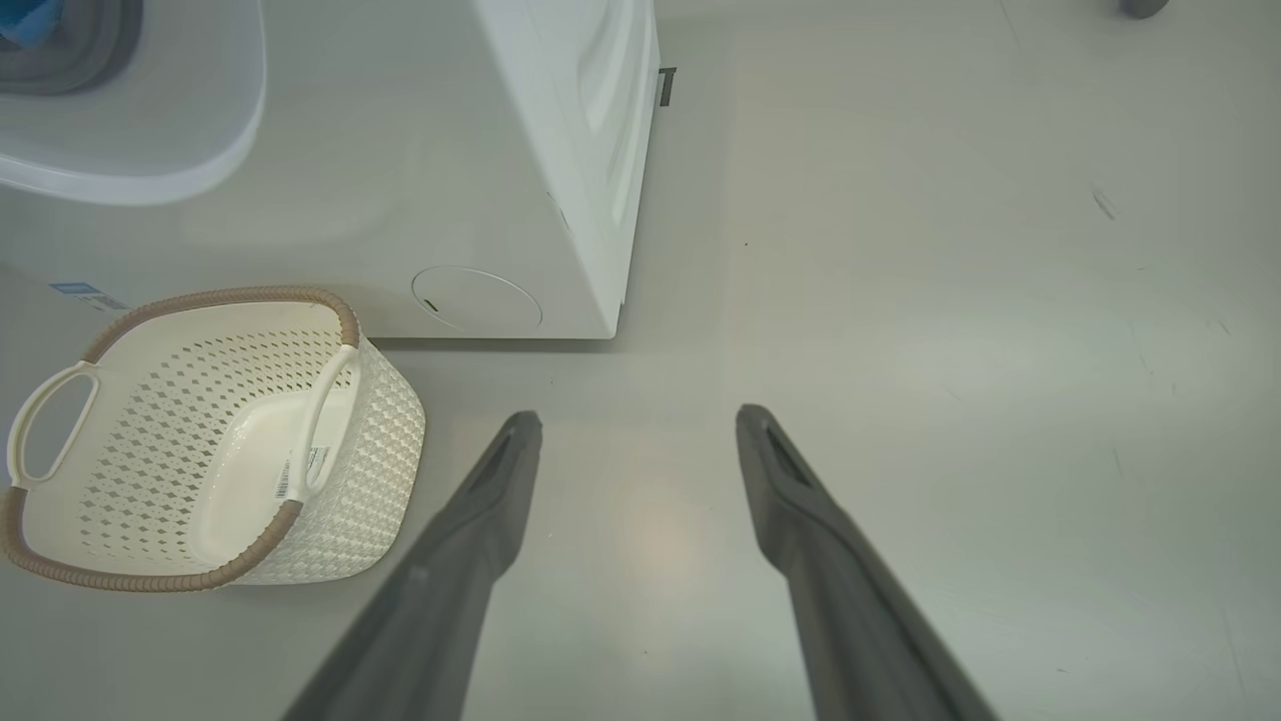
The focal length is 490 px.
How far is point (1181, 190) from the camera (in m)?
0.426
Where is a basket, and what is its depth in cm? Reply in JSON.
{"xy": [369, 441], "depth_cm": 35.7}
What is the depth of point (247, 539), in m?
0.436
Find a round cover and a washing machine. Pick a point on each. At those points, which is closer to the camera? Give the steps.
Round cover: at (474, 298), depth ≈ 39.6 cm
Washing machine: at (451, 151), depth ≈ 26.4 cm
Comparison: 26.4 < 39.6
Closer: washing machine
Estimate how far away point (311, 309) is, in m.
0.377
